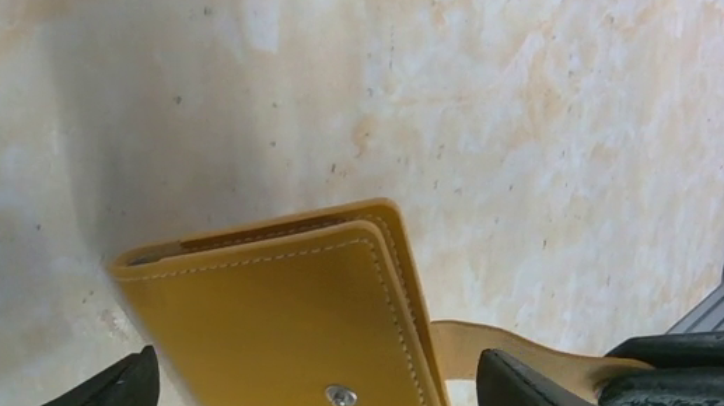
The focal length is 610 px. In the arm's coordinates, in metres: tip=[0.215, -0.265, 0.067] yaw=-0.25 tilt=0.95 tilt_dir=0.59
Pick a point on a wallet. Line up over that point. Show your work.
Wallet: pixel (275, 304)
Going straight down, the gripper lands at: (293, 357)
Error right in the image: about -0.006 m
Error up in the image: about 0.015 m
Image right, in the arm's axes = (cos(yaw), sin(yaw)) = (cos(-0.25), sin(-0.25)) = (0.969, -0.247)
Image up, in the arm's axes = (-sin(yaw), cos(yaw)) = (0.247, 0.969)
Move = error right * image right + error up * image up = -0.006 * (0.969, -0.247) + 0.015 * (0.247, 0.969) = (-0.002, 0.016) m
Goal = tip + move = (0.215, -0.265) + (-0.002, 0.016) = (0.213, -0.249) m
Distance to move = sqrt((-0.002)^2 + 0.016^2) = 0.016 m
Lined up to begin with (within 0.02 m)? 0.016 < 0.02, so yes
